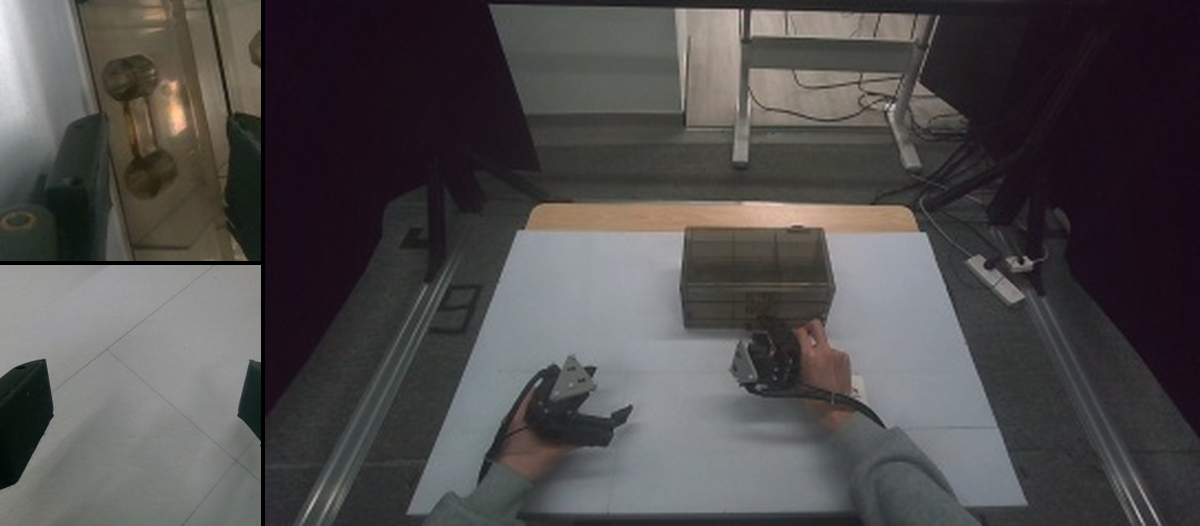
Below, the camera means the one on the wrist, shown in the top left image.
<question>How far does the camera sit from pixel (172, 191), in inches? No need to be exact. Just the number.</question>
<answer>4</answer>
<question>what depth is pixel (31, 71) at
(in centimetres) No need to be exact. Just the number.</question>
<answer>11</answer>
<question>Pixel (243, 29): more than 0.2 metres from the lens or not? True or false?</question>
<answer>false</answer>
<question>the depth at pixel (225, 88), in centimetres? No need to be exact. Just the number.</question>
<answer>10</answer>
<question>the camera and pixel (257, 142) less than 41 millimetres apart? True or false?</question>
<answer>false</answer>
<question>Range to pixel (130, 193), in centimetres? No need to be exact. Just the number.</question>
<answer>11</answer>
